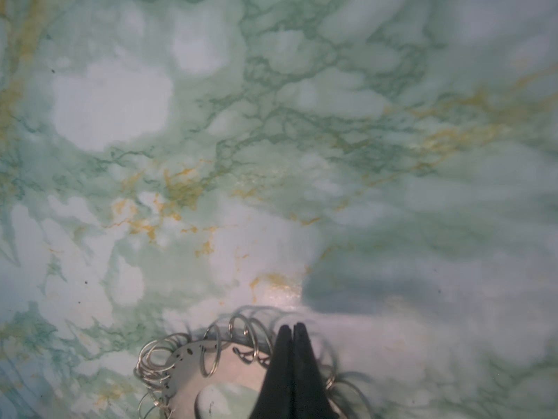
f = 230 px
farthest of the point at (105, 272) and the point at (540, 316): The point at (105, 272)
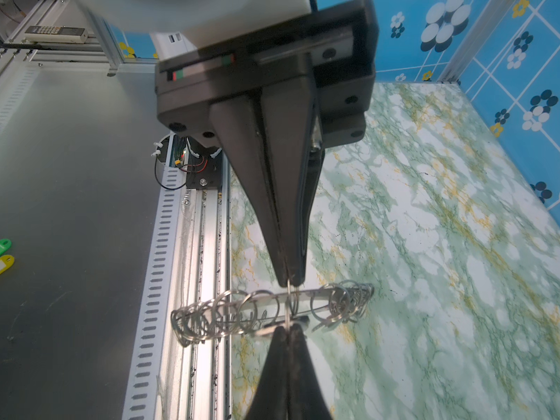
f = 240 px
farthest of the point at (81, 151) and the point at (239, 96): The point at (81, 151)
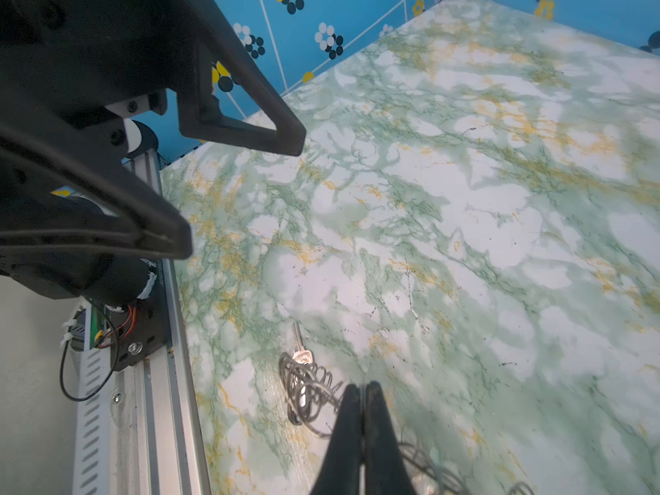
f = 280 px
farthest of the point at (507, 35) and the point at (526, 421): The point at (507, 35)
